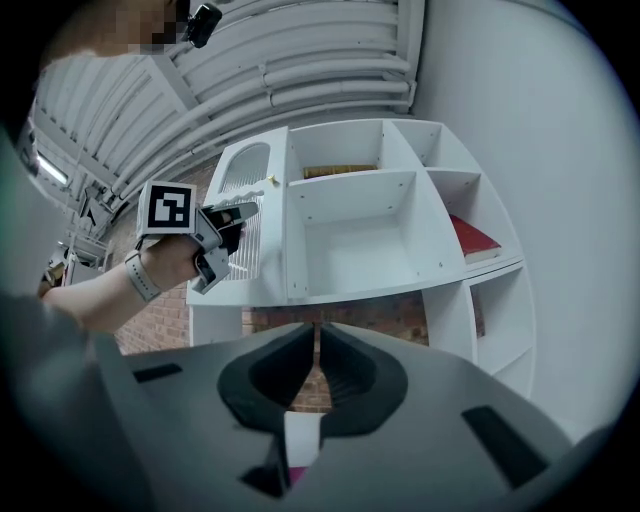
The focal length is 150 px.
Input: What's the camera depth reading for the surface at (x=314, y=145) in mm?
Output: ~569 millimetres
Input: The surface at (x=335, y=159): less than 1400 millimetres from camera? Answer yes or no.
Output: yes
Input: What's the camera depth reading for the surface at (x=382, y=192) in mm?
Output: ~456 millimetres
Input: Distance of the surface at (x=410, y=339) from the lens in mm?
Output: ~490 millimetres
Input: What's the camera depth reading for the surface at (x=303, y=316) in mm?
Output: ~575 millimetres
Input: So which is further, the surface at (x=309, y=181) or the surface at (x=268, y=310)?
Output: the surface at (x=268, y=310)
